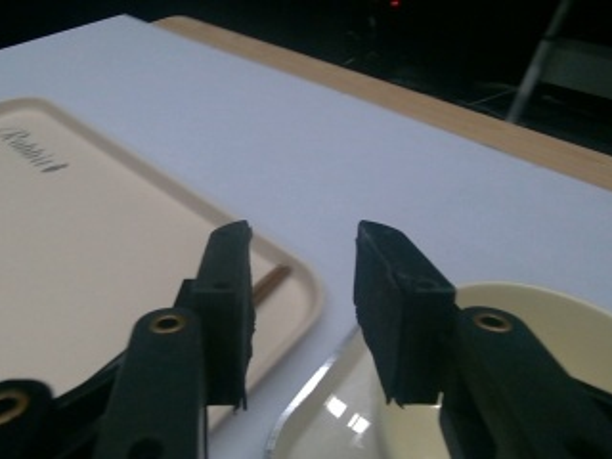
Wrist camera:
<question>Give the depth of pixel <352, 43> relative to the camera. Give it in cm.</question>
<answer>Around 176.2 centimetres.</answer>
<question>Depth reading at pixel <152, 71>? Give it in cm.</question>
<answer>Roughly 46.6 centimetres.</answer>
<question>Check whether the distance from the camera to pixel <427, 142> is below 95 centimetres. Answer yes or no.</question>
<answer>yes</answer>
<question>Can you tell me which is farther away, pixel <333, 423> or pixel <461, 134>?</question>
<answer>Pixel <461, 134> sits farther back.</answer>
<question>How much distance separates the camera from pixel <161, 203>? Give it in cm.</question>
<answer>Approximately 30.0 centimetres.</answer>
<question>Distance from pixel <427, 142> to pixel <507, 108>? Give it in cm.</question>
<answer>Around 164.2 centimetres.</answer>
